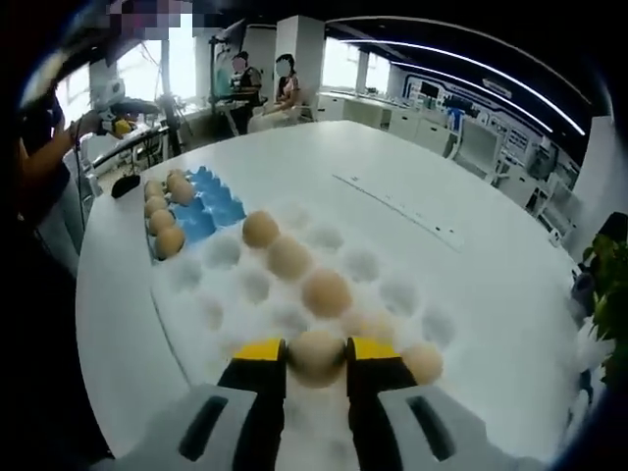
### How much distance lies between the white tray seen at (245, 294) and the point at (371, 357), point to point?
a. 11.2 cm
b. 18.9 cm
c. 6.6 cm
a

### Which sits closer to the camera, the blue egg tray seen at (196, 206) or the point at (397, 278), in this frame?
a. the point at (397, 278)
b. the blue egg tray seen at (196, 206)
a

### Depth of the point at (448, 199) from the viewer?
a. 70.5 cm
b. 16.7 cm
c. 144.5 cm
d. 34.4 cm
d

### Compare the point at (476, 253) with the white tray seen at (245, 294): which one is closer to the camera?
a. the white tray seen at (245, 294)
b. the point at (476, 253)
a

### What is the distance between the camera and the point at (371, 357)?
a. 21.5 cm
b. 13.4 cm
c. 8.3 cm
c

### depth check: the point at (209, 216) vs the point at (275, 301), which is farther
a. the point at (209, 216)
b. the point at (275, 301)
a

